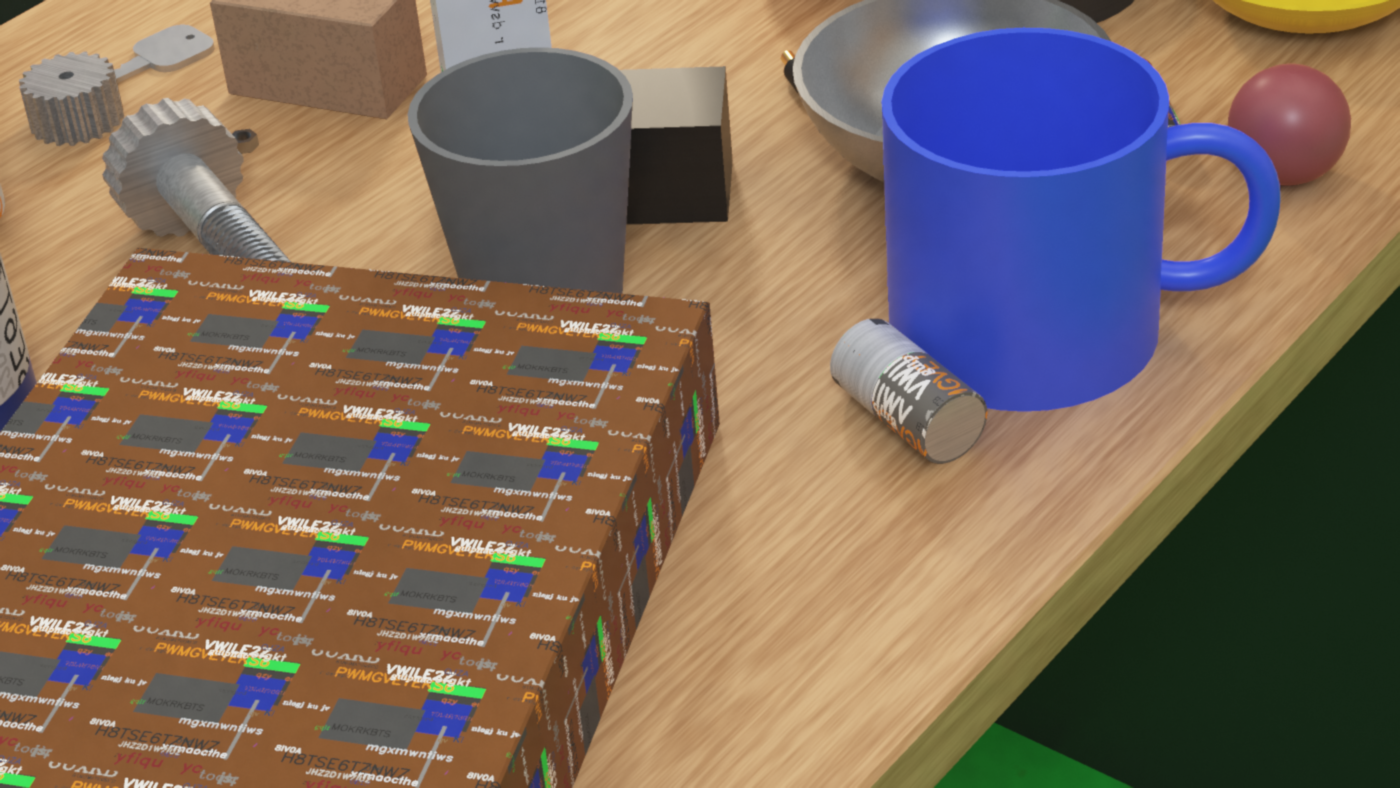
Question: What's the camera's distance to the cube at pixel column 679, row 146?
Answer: 92.3 cm

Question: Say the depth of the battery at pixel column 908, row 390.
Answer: 81.7 cm

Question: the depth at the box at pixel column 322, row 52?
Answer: 100.6 cm

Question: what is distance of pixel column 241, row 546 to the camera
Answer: 73.8 cm

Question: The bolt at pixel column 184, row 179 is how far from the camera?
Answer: 92.8 cm

